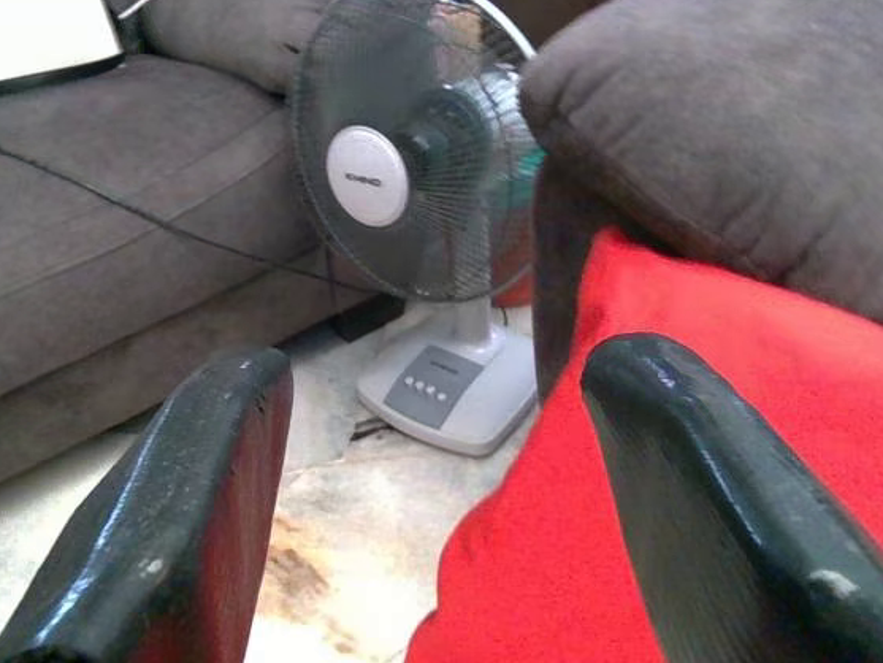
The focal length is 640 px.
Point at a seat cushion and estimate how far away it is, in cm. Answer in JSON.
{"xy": [16, 270], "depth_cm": 65.7}
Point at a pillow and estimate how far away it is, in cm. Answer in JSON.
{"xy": [241, 15], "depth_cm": 80.3}
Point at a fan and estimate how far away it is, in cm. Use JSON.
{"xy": [417, 154], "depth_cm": 61.8}
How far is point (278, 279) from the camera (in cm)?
88.0
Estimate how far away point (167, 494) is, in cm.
6.2
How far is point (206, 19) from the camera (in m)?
0.870
